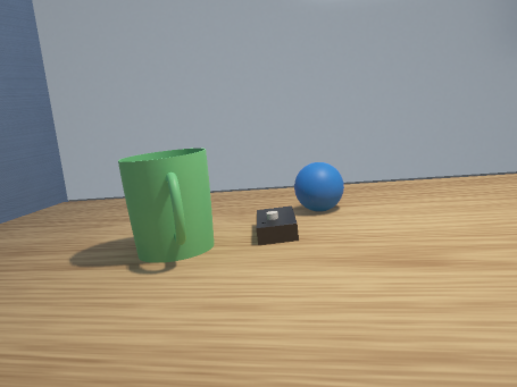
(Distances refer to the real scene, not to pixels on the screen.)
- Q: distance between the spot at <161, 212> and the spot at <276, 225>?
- 12.0 cm.
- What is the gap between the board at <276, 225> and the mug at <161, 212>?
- 4.8 cm.
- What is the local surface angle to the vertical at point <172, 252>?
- 4°.
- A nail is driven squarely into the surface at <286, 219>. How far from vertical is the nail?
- 1°.
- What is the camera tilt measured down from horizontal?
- 11°.
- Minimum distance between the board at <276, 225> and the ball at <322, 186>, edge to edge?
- 2.3 cm.
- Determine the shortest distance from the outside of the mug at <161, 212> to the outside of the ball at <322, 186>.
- 12.5 cm.
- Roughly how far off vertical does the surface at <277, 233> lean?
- 0°.
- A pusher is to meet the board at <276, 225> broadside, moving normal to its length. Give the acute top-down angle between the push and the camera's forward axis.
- 90°.
